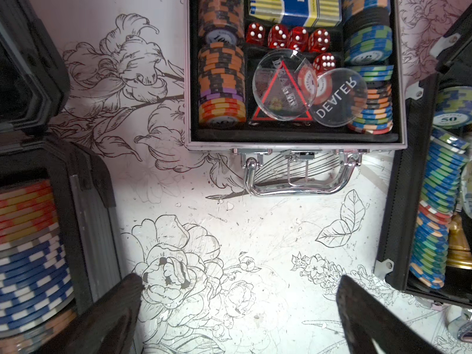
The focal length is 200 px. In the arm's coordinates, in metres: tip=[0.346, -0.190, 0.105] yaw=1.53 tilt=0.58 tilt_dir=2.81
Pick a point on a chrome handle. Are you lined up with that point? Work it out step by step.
Chrome handle: at (464, 326)
Spot straight below the gripper: (221, 239)
Error right in the picture ≈ 0.251 m
Error up in the picture ≈ -0.090 m
Picture right, in the arm's axes = (cos(yaw), sin(yaw)) = (cos(1.53), sin(1.53)) = (0.041, 0.999)
Picture up, in the arm's axes = (-sin(yaw), cos(yaw)) = (-0.999, 0.041)
Move = error right × picture right + error up × picture up = 0.251 × (0.041, 0.999) + (-0.090) × (-0.999, 0.041) = (0.100, 0.247) m
New position = tip + move = (0.346, -0.190) + (0.100, 0.247) = (0.446, 0.057) m
Length of the move = √(0.100² + 0.247²) = 0.266 m
Lined up (within 0.02 m)? 0.266 ≥ 0.02, so no
